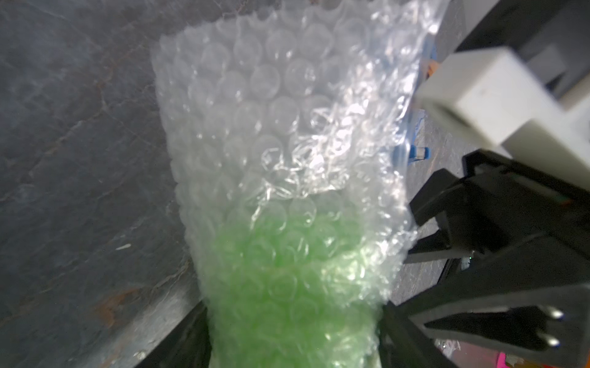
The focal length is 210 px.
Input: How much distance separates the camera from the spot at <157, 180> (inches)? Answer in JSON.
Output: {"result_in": 4}
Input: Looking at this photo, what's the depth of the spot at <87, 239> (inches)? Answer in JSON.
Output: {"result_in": 4}
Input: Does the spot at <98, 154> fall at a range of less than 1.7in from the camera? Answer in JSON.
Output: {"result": false}
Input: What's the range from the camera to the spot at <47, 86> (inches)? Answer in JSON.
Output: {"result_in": 3}
